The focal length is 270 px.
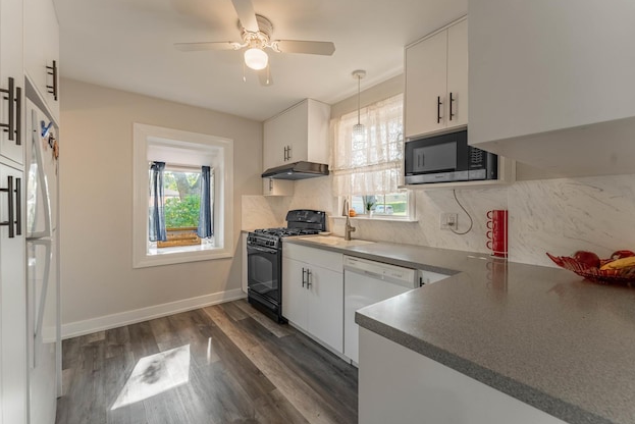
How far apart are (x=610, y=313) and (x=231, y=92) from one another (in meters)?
3.11

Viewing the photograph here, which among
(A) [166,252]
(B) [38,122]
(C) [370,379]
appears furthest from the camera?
(A) [166,252]

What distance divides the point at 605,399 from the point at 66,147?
362 cm

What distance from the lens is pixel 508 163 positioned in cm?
163

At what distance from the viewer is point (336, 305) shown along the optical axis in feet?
7.17

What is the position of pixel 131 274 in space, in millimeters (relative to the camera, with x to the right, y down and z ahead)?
(-1973, 666, 2915)

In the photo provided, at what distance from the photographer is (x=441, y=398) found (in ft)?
2.09

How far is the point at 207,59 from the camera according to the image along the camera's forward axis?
2215 millimetres

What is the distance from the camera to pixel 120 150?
282cm

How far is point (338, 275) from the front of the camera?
7.10 ft

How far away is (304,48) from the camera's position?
169 cm

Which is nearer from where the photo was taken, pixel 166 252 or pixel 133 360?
pixel 133 360

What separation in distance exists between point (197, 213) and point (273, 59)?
9.06 ft

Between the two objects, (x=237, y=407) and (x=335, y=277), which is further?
(x=335, y=277)

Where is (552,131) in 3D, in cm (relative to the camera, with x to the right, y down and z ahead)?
(59, -20, 68)

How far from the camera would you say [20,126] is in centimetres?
92

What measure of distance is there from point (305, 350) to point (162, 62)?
2.70 m

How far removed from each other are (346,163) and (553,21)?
88.2 inches

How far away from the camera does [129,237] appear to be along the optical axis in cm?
289

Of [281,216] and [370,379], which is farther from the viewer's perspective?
[281,216]

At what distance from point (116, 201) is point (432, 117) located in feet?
10.0

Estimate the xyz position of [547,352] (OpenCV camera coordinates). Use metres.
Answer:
(0.50, 0.30, 0.58)

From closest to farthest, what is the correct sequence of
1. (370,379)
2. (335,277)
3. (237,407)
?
(370,379)
(237,407)
(335,277)
